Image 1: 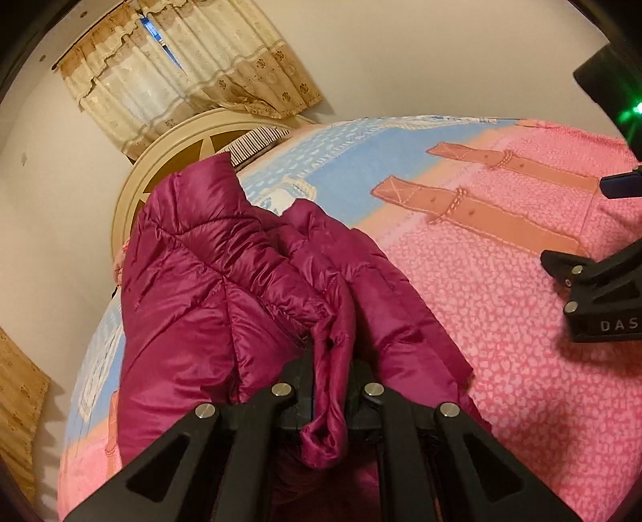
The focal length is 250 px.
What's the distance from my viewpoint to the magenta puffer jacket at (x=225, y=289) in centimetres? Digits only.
13.4
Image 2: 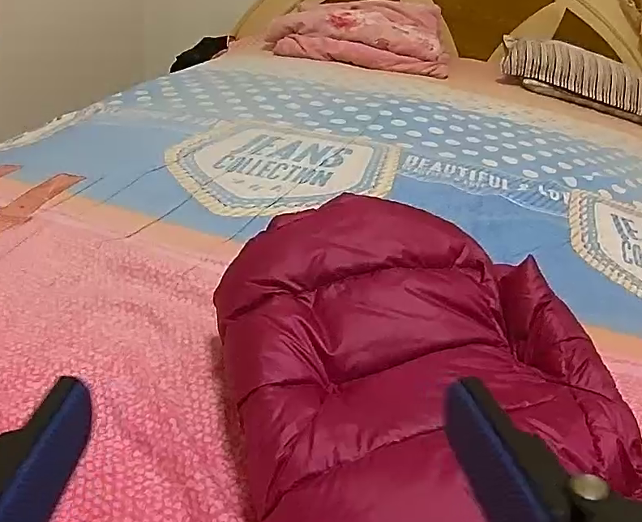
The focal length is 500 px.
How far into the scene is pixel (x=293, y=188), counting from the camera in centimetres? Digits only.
60.6
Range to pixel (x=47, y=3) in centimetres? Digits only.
143.6
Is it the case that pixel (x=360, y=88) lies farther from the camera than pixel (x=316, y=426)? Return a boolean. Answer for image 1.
true
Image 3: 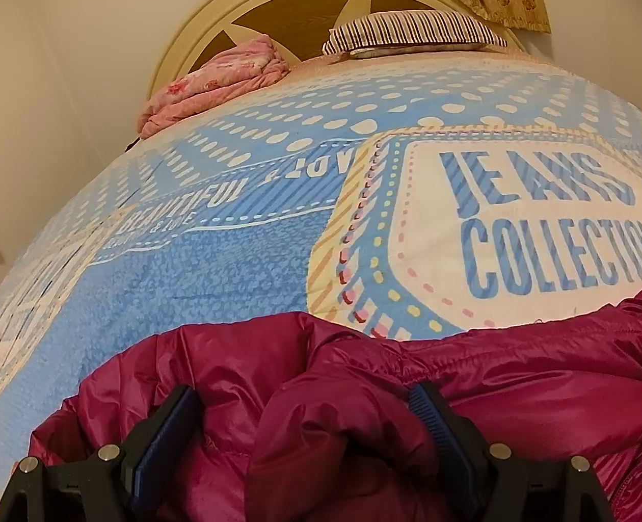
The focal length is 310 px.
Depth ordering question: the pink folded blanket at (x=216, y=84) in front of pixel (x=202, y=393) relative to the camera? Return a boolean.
false
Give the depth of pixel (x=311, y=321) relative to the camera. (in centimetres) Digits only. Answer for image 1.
11.9
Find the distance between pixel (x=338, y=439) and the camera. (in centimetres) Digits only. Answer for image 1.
6.5
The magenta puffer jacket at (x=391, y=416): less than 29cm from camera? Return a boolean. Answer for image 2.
true
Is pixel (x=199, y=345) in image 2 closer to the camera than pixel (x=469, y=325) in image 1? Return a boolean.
false
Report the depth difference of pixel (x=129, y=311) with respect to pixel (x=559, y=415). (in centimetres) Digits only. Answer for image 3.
11.5
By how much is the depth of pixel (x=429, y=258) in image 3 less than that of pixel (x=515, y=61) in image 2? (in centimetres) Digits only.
125.1
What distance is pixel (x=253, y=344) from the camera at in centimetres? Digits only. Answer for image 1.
11.4
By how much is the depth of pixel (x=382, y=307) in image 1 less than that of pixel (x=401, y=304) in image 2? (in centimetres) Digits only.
15.0
